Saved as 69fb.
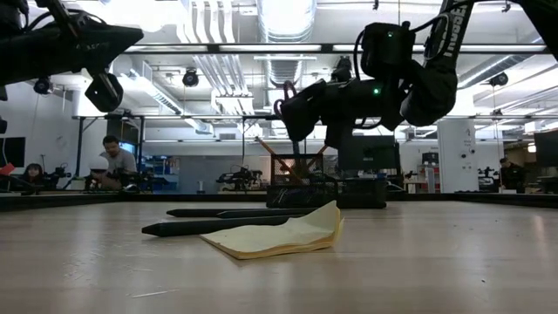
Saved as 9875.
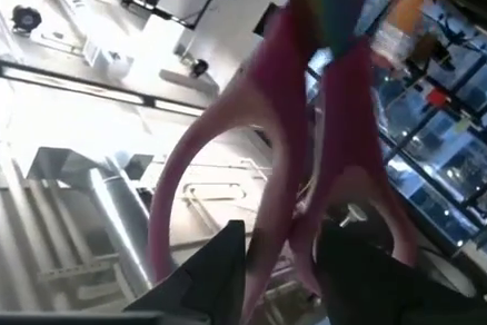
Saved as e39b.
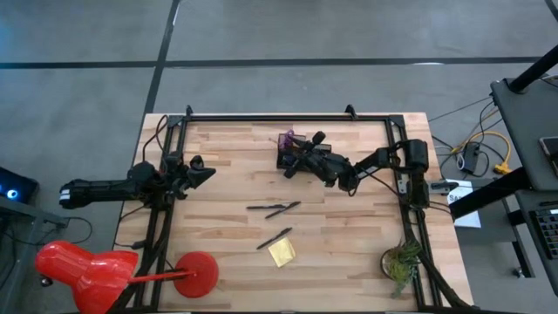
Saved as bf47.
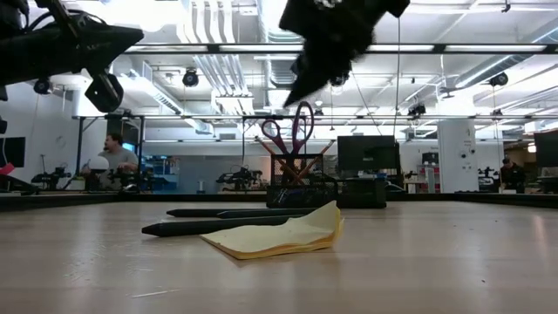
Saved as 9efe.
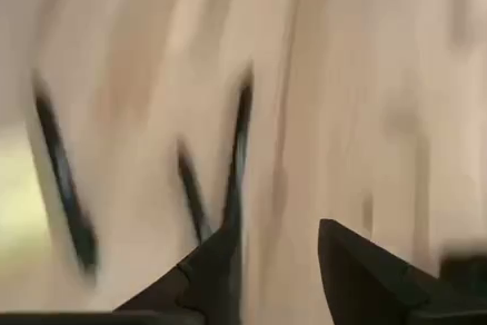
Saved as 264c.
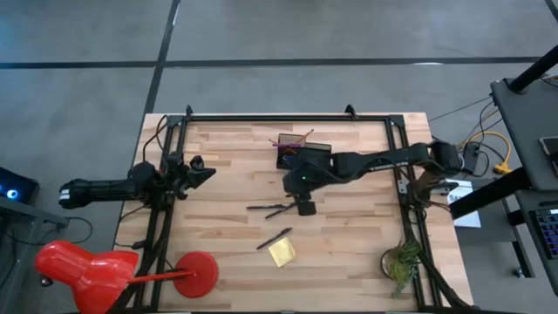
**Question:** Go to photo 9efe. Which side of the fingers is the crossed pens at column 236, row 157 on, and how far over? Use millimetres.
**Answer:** The arm's lateral step to align the jaws with the crossed pens at column 236, row 157 is 24 millimetres to the left.

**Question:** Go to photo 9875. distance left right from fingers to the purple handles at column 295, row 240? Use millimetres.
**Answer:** The left/right displacement of the purple handles at column 295, row 240 relative to the tool tip is 2 millimetres to the right.

